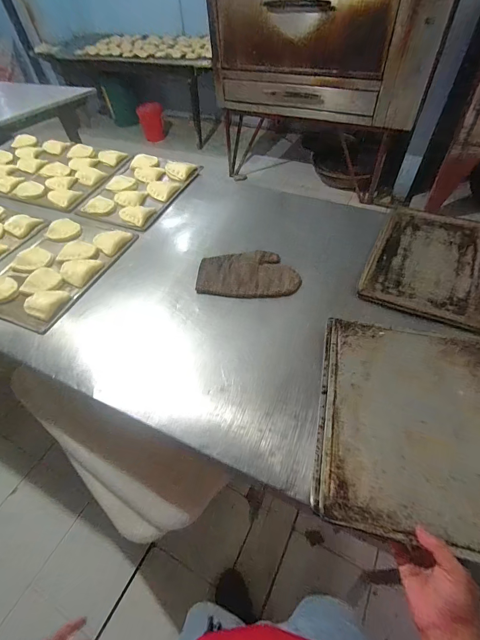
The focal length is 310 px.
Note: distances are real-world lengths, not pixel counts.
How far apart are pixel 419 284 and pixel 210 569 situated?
1.248 metres

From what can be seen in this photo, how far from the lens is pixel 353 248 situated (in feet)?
3.267

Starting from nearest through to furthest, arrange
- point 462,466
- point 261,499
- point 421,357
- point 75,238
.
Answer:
point 462,466, point 421,357, point 75,238, point 261,499

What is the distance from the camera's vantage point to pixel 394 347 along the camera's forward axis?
690mm

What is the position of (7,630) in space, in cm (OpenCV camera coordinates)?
(-80.6, 107.8, 109.1)

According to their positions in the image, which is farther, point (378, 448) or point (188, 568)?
point (188, 568)

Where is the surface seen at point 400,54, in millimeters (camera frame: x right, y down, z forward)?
(989, -1636, 1940)

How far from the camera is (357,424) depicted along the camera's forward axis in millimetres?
546

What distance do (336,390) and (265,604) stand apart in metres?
1.040

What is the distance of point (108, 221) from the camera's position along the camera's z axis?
1143 mm

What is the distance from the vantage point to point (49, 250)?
107.6 centimetres

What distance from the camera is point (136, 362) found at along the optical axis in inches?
30.97

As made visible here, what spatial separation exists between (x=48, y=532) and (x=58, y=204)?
51.67 inches

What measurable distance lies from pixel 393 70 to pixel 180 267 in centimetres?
213.6

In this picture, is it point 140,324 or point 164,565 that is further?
point 164,565

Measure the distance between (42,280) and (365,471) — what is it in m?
0.998

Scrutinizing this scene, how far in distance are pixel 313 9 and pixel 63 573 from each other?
327.1 centimetres

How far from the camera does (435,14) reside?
1746 millimetres

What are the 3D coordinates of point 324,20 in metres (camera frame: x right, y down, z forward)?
(0.548, -1.949, 2.047)

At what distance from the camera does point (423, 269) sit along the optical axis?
36.09 inches

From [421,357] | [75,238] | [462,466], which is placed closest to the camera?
[462,466]

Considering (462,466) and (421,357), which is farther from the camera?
(421,357)

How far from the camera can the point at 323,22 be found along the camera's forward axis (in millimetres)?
2057
